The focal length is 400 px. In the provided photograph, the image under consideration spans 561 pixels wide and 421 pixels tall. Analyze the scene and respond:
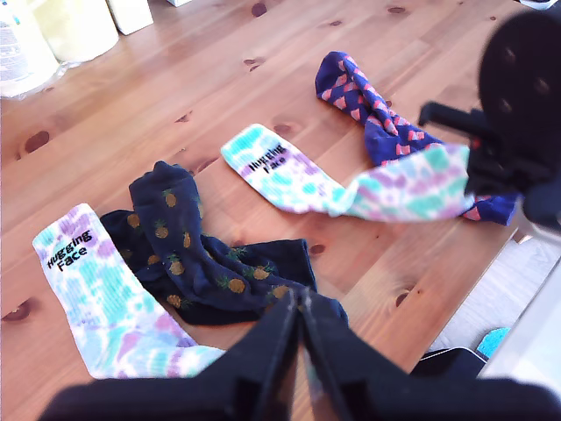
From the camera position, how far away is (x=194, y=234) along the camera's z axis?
391 mm

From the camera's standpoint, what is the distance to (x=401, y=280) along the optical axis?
0.40 m

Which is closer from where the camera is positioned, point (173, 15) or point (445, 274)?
point (445, 274)

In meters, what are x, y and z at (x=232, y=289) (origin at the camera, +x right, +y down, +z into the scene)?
(-0.050, 0.069, 0.368)

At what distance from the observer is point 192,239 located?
0.39 meters

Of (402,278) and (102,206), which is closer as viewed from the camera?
(402,278)

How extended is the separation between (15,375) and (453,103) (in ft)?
1.92

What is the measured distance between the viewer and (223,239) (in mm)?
433

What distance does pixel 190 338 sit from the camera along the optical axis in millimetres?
366

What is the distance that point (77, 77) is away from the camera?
59.3cm

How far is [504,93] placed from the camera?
0.656ft

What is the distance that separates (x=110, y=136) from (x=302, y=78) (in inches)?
10.95

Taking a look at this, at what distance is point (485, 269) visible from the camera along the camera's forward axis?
1.323 feet

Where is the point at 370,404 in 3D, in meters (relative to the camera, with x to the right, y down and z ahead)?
(0.011, 0.026, 0.054)

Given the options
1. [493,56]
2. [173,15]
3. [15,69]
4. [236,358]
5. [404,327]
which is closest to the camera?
[236,358]

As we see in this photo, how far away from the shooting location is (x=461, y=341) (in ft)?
3.62

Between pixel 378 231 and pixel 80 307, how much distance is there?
0.31 metres

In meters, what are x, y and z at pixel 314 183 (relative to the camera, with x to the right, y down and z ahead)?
(0.032, -0.037, 0.461)

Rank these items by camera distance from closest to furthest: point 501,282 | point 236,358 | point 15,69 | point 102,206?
1. point 236,358
2. point 102,206
3. point 15,69
4. point 501,282

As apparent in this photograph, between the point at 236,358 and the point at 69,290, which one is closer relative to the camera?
the point at 236,358

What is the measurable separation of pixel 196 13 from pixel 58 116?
0.29 metres

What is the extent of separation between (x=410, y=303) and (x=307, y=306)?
30.1 centimetres

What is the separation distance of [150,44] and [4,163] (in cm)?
28.0
